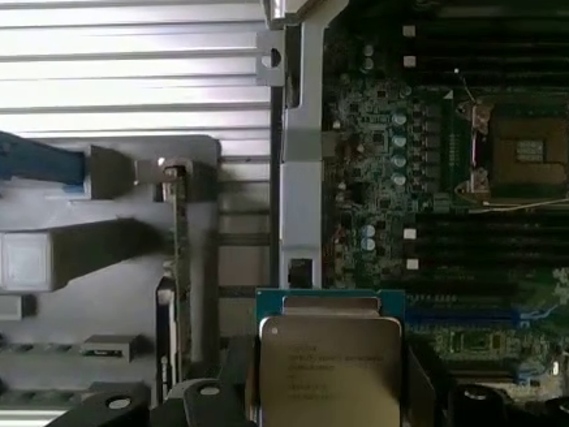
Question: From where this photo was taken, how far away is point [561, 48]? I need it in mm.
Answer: I'd say 352 mm.

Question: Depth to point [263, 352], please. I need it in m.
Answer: Roughly 0.14 m from the viewpoint.

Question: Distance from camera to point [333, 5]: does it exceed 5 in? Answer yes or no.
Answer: Yes.

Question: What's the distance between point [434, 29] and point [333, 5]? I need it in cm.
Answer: It comes to 15 cm.

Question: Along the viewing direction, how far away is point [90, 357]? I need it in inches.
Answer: Its depth is about 14 in.

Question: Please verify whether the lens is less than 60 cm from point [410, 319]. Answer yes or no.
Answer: Yes.

